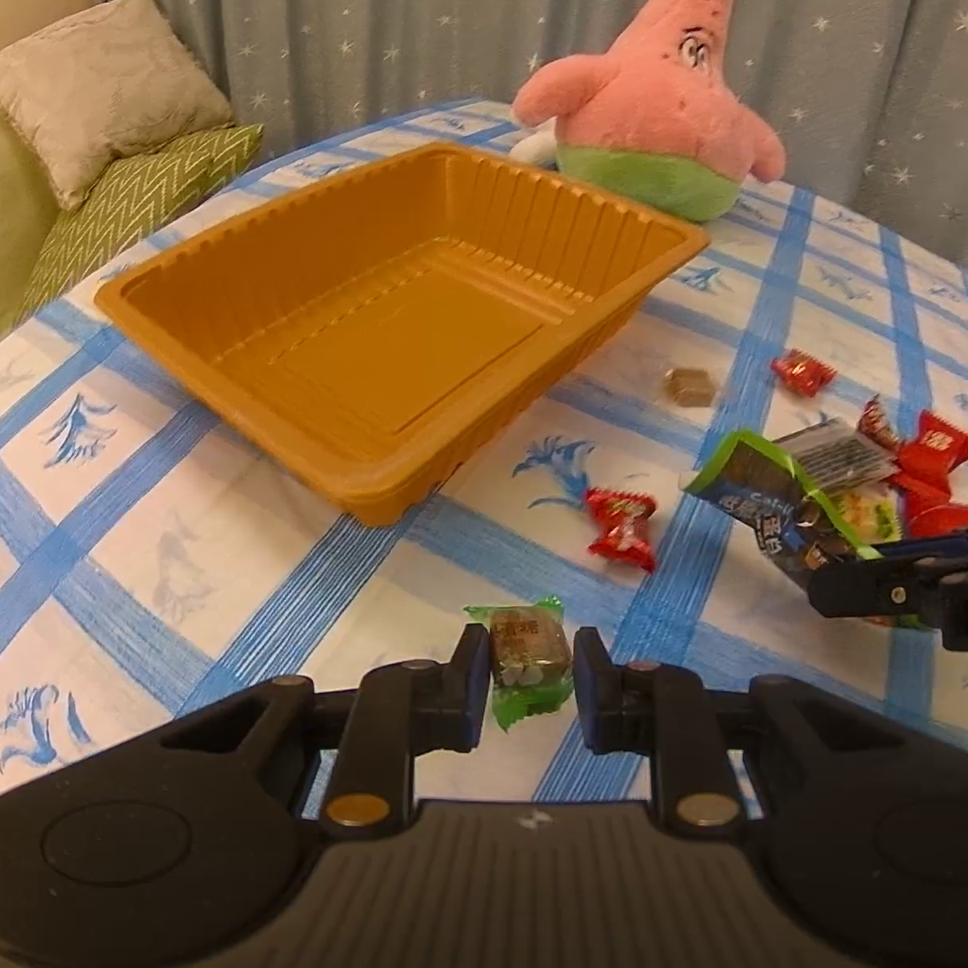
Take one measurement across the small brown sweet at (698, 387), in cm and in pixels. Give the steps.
True span ≈ 3.0 cm
Endpoints: (662, 387), (718, 387)
Apparent span = 718 - 662 = 56 px
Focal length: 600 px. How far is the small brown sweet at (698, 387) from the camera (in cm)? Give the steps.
Depth = focal length × true span / apparent span = 600 × 3.0 / 56 = 32.1 cm
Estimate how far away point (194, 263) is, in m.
0.260
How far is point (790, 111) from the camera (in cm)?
56.7
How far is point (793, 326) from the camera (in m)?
0.376
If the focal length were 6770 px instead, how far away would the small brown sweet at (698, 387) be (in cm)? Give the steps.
Depth = focal length × true span / apparent span = 6770 × 3.0 / 56 = 362.7 cm
